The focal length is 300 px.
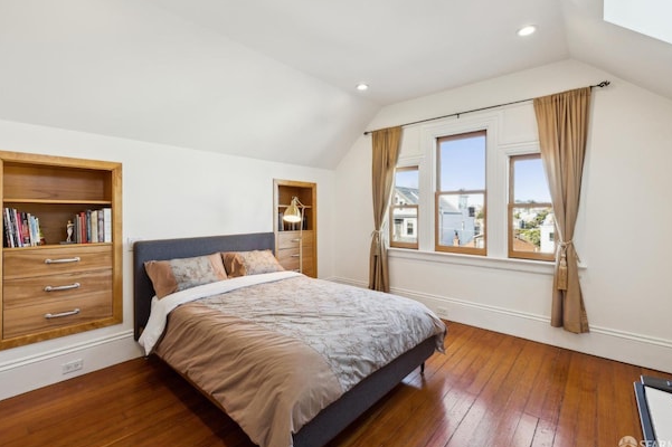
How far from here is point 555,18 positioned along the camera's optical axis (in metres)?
2.37

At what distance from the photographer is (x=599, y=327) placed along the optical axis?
2.92 meters

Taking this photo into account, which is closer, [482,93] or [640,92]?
[640,92]

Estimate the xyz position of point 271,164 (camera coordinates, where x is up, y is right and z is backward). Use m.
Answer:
(0.84, -0.92, -4.27)

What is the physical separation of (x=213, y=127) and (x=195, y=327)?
2146 millimetres

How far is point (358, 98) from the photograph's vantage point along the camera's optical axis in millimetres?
4073

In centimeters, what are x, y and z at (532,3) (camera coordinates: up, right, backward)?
(163, 146, -220)

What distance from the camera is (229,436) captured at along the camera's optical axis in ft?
6.34

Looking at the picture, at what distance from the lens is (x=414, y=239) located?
172 inches

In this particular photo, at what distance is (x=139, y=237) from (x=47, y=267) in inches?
27.6

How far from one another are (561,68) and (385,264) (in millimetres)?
3028

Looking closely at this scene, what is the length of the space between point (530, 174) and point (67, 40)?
4.31m

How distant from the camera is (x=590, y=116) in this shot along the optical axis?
291cm

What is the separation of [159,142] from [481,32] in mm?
3250

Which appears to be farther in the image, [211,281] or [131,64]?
[211,281]

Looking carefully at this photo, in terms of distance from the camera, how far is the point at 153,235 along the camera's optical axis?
10.2 ft

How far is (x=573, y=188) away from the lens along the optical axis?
9.66ft

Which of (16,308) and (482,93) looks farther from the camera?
(482,93)

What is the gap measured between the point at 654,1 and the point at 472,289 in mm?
2906

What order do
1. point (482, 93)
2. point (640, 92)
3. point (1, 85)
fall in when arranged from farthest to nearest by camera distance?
point (482, 93) > point (640, 92) > point (1, 85)

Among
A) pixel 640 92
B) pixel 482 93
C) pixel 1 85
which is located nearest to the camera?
pixel 1 85

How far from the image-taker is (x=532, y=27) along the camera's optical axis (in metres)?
2.49

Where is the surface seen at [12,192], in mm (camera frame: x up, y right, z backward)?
(258, -2696, -2517)
